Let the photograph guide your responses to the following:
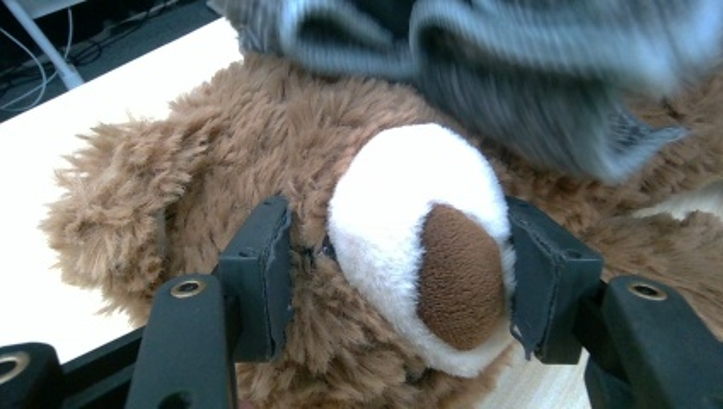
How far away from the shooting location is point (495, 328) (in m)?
0.074

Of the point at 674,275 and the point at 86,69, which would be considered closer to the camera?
the point at 674,275

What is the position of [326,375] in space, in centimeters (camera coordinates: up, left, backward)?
(-3.6, 0.7, -7.7)

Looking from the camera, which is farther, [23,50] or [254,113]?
[23,50]

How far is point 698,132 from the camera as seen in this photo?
121 millimetres

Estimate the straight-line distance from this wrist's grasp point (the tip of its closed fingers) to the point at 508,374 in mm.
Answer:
82

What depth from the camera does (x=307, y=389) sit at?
78mm

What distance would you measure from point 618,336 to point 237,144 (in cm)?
8.2

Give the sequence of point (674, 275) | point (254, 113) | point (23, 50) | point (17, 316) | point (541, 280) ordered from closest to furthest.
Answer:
point (541, 280) → point (254, 113) → point (674, 275) → point (17, 316) → point (23, 50)

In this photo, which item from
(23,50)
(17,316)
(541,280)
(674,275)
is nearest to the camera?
(541,280)

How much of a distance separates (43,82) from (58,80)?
0.065 meters

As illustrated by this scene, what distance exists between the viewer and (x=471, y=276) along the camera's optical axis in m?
0.071

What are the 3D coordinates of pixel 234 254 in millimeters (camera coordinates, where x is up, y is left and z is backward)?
(-9, 22, -63)

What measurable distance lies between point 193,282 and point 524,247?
0.061 m

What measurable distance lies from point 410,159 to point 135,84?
318mm

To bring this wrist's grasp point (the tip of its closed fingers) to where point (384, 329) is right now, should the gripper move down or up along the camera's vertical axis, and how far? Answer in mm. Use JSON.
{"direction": "down", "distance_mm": 18}

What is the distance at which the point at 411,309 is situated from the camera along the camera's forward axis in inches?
2.81

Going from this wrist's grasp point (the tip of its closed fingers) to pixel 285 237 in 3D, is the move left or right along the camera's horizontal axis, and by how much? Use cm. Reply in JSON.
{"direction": "left", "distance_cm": 2.5}

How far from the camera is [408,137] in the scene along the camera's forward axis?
0.079m

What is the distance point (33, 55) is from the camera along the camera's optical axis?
62.10 inches

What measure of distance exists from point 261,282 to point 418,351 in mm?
35

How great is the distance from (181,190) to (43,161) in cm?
25.0

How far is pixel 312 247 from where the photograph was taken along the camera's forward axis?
0.079m

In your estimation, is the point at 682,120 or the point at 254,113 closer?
the point at 254,113

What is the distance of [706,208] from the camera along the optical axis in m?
0.185

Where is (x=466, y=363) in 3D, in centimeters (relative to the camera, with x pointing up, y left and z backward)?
(-3.2, -2.1, -7.5)

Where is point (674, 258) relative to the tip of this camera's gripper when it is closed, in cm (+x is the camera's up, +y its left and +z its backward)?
(-1.0, -9.3, -0.7)
